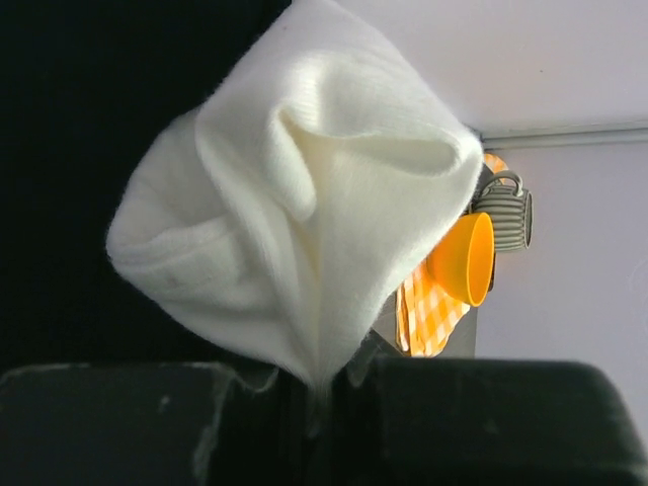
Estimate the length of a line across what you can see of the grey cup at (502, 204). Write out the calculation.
Actual size ≈ 10.9 cm
Edge pixels: (487, 181), (528, 245)
Apparent size = sqrt((528 - 487)^2 + (245 - 181)^2) = 76 px
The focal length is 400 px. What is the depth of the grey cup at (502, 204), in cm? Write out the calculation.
Depth = focal length * actual size / apparent size = 400 * 10.9 / 76 = 57.4 cm
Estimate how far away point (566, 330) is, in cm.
69.3
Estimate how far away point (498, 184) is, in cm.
56.3
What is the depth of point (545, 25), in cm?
26.6
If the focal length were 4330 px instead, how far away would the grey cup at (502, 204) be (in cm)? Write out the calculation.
Depth = focal length * actual size / apparent size = 4330 * 10.9 / 76 = 621.0 cm
